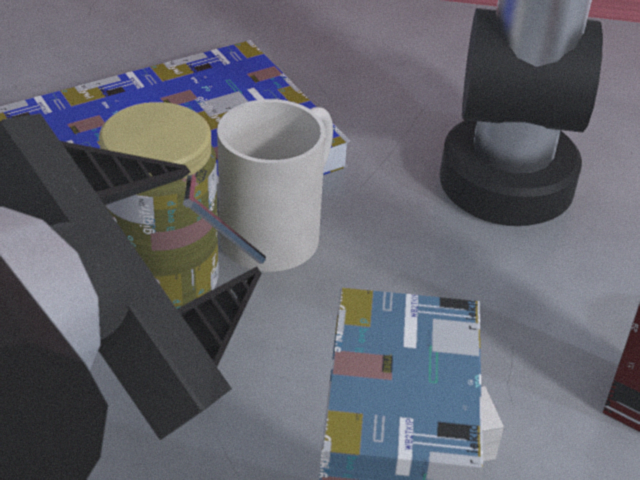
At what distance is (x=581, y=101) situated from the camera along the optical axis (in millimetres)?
725

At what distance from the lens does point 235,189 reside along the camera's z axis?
0.706 meters

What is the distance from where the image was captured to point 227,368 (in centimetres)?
67.7

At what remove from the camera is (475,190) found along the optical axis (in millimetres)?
777

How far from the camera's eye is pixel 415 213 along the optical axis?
0.796 metres

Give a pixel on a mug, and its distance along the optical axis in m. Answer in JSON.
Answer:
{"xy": [272, 188], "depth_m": 0.695}

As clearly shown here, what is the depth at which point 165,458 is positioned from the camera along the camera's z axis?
624 millimetres

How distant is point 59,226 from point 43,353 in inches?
5.55

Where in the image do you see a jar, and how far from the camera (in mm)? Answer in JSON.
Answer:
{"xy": [161, 209], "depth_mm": 645}

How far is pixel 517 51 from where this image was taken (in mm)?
718

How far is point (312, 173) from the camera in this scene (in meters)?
0.704

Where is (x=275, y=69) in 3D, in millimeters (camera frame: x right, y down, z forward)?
(-36, -137, 884)

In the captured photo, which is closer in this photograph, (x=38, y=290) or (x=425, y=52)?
(x=38, y=290)

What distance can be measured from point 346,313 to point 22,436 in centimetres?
18.3

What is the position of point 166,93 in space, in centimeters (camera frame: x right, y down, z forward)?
(-11.9, -11.4, 85.2)

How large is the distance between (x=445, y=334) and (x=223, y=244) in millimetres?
306

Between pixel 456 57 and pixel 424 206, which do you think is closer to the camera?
pixel 424 206

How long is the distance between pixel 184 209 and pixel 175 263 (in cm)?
4.2

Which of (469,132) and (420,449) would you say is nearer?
(420,449)
